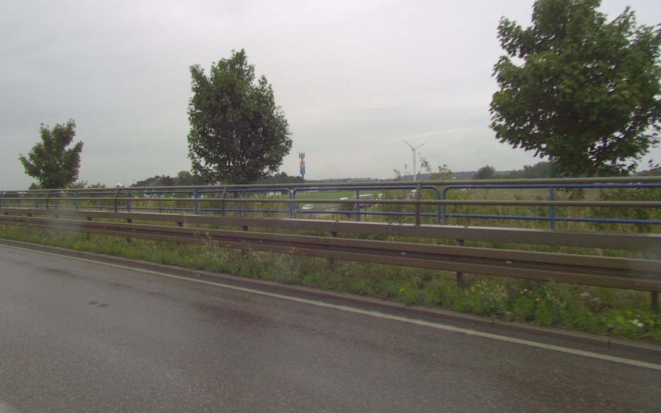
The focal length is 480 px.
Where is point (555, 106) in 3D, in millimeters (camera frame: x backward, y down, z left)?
(-11274, -2195, -5026)

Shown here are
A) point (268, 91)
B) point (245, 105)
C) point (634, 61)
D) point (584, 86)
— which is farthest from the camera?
point (268, 91)

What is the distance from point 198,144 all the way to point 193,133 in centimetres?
81

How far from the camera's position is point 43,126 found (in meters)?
30.7

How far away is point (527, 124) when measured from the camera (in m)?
11.4

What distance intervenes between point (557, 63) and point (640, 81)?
5.50 ft

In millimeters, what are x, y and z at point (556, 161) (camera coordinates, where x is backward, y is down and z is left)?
(-12333, -1096, -5483)

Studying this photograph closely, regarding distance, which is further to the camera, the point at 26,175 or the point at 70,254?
the point at 26,175

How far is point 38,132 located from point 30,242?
72.6 feet

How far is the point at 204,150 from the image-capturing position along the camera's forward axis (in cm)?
1871

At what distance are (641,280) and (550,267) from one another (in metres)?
0.83

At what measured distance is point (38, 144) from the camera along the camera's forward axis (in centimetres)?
3068

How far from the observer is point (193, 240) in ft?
29.6

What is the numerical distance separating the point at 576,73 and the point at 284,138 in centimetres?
1071

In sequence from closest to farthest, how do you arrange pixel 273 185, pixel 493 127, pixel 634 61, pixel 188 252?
pixel 273 185, pixel 188 252, pixel 634 61, pixel 493 127

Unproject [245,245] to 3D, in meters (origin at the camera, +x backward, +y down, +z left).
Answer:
(-8.03, 0.64, 1.46)

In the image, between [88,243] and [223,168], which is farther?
[223,168]

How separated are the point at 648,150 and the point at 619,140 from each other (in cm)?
58

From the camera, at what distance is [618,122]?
33.8ft

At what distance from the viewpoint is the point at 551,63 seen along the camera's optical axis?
10198mm

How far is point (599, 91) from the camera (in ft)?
32.9

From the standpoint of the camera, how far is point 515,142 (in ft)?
37.6

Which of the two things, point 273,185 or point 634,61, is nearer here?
point 273,185
